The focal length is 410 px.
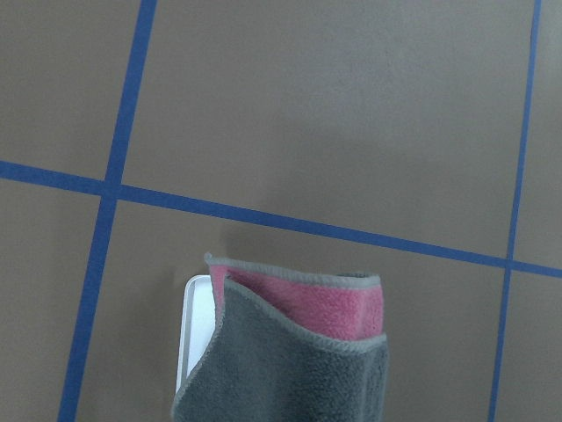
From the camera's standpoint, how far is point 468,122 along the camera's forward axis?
16.20 inches

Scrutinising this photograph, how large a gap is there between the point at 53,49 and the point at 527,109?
46.0 cm

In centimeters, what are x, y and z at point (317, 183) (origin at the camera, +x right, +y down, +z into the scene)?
(2.9, -2.5, 33.4)

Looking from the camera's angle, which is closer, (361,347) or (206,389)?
(361,347)

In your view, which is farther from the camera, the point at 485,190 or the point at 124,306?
the point at 485,190

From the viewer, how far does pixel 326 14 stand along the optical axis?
0.339 metres

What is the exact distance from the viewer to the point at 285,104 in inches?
12.68

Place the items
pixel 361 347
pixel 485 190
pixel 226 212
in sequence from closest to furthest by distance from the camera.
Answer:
pixel 361 347 → pixel 226 212 → pixel 485 190

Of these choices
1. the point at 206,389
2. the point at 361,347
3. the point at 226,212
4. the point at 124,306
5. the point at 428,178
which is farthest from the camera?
the point at 428,178

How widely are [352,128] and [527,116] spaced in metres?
0.238

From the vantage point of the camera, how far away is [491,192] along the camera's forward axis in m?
0.426

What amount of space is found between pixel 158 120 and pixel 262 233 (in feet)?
0.362

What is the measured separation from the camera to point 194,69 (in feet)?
0.953

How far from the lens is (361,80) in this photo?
0.354 meters

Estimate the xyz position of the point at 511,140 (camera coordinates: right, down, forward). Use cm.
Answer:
(24.8, -7.9, 44.0)

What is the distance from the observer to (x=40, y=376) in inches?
9.80

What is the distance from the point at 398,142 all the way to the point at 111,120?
0.241 meters

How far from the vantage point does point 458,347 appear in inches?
15.95

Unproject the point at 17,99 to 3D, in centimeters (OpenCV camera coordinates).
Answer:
(-15.8, -6.8, 24.4)

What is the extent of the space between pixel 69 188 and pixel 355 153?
221 mm

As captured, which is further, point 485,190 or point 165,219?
point 485,190

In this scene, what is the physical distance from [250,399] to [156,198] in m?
0.143

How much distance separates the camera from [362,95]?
0.355 meters
